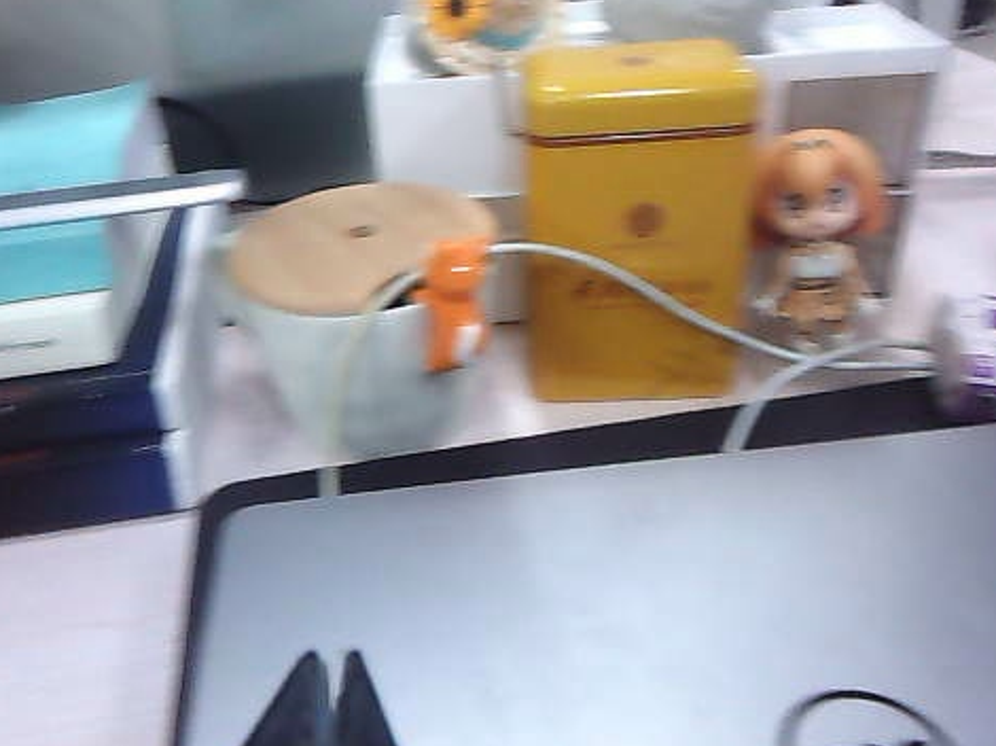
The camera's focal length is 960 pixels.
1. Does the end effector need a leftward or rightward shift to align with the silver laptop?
right
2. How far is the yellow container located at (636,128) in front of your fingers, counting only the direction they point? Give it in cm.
25.8
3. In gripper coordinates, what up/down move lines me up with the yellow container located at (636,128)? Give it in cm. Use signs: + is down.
4.7
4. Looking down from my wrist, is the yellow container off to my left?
nope
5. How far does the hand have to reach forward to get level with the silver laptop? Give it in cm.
11.2
